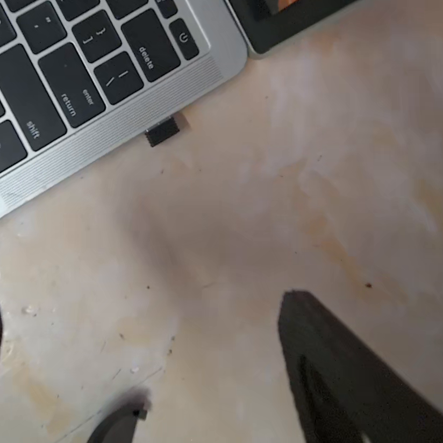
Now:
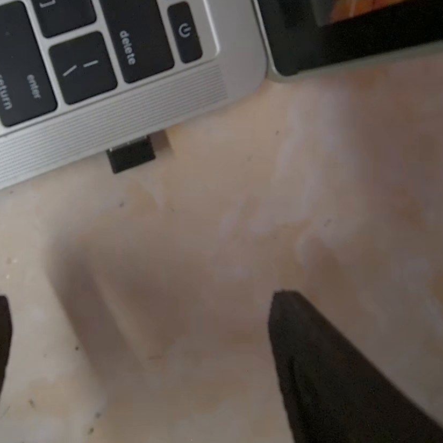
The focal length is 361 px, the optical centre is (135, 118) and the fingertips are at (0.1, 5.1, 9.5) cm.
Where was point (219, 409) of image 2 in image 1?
[265, 319]
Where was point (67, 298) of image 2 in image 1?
[135, 249]
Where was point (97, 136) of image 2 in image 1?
[135, 123]
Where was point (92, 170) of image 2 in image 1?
[136, 149]
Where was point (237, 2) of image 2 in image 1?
[217, 10]
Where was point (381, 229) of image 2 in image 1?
[363, 155]
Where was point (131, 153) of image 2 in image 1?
[161, 130]
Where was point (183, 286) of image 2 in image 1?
[218, 226]
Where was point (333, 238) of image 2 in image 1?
[326, 169]
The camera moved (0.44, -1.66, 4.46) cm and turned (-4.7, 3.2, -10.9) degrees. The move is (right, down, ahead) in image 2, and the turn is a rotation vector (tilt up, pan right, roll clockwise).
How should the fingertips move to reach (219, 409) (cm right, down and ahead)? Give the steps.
Same point in image 1: (265, 319)
Lens distortion: small
Corrected for the turn = (265, 319) rotated by (4.7, -3.2, 10.9) degrees = (203, 297)
Parallax in y = 297 - 409 = -112 px
Pixels from centre = 297 - 118 = 179 px
Depth = (focal length × move down - pixels from centre × move ahead) / parallax = (361 × (-1.66) - 179 × 4.46) / (-112) = (-599.26 - 798.34) / (-112) = -1397.6 / (-112) = 12.5 cm
Right of the camera ≈ 2.9 cm
Down from the camera ≈ 9.4 cm
Offset = (right, down, depth) - fingertips = (2.9, 9.4, 12.5) - (0.1, 5.1, 9.5) = (2.8, 4.3, 3.0) cm
Between the fingers? no
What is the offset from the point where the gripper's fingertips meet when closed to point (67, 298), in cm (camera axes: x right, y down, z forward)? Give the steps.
Same point in image 1: (135, 249)
Lens distortion: small
Corrected for the turn = (135, 249) rotated by (4.7, -3.2, 10.9) degrees = (94, 213)
Parallax in y = 213 - 298 = -85 px
Pixels from centre = 213 - 118 = 95 px
Depth = (focal length × move down - pixels from centre × move ahead) / parallax = (361 × (-1.66) - 95 × 4.46) / (-85) = (-599.26 - 423.7) / (-85) = -1022.96 / (-85) = 12.0 cm
Right of the camera ≈ -2.3 cm
Down from the camera ≈ 5.6 cm
Offset = (right, down, depth) - fingertips = (-2.3, 5.6, 12.0) - (0.1, 5.1, 9.5) = (-2.4, 0.5, 2.5) cm
Between the fingers? no
